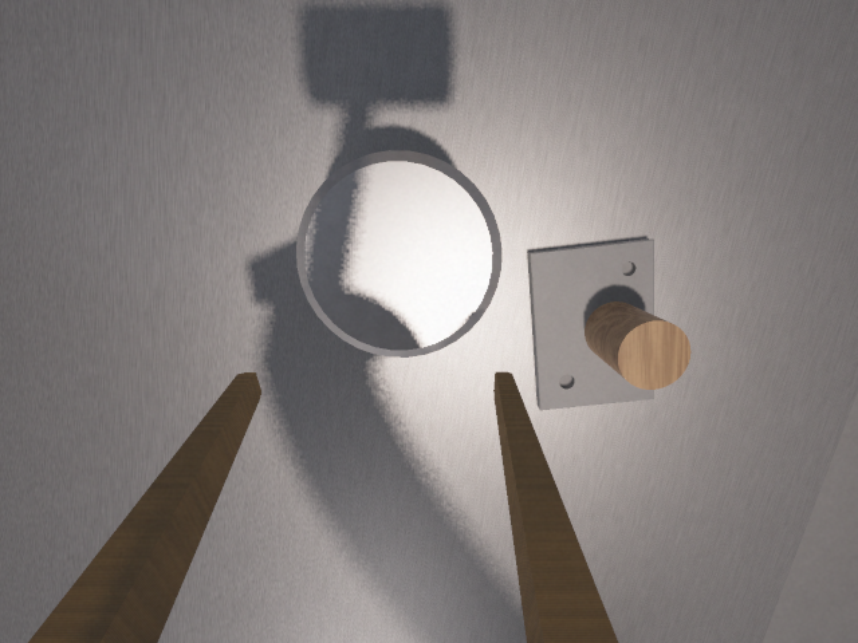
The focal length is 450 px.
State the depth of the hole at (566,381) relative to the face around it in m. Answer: 0.005
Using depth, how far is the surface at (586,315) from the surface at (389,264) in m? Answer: 0.151
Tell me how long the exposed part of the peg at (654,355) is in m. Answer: 0.050
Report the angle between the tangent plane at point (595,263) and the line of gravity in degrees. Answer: 90
